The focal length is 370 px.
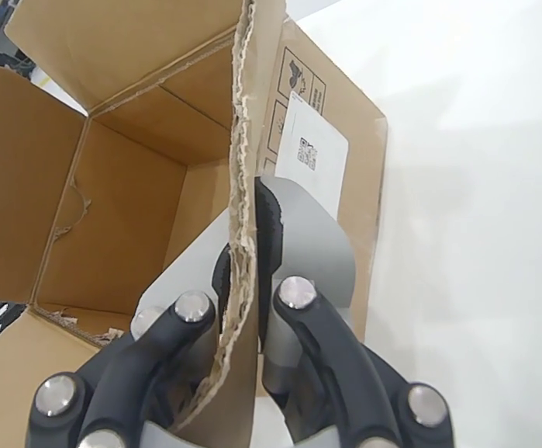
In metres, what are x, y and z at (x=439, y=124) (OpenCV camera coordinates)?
(0.139, -0.082, 0.310)

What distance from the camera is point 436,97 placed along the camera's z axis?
318mm

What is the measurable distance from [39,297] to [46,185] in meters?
0.12

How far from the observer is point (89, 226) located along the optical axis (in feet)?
1.33

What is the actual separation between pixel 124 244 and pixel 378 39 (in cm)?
36.4

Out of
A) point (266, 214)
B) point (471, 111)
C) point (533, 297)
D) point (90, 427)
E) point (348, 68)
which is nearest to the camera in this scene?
point (90, 427)

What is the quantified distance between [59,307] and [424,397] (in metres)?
0.40

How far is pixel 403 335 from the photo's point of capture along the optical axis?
284 millimetres

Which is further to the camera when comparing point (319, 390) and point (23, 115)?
point (23, 115)

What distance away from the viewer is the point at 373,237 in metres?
0.31

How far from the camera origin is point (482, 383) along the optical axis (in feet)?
0.80

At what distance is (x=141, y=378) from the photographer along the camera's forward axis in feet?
0.23

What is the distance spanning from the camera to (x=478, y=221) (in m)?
0.27

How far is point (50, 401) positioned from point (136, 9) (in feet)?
0.88

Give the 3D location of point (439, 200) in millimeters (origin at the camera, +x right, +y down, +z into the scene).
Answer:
(130, -18, 294)

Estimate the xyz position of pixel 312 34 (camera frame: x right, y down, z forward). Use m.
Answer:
(0.049, -0.232, 0.447)

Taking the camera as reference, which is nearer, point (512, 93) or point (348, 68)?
point (512, 93)

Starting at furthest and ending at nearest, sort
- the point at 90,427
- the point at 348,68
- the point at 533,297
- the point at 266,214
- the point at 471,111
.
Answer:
the point at 348,68, the point at 471,111, the point at 533,297, the point at 266,214, the point at 90,427

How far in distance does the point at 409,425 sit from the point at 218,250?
63mm

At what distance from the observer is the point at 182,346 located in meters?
0.08

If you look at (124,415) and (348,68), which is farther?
(348,68)

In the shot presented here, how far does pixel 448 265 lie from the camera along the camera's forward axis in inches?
10.90

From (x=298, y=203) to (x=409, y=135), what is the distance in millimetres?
251
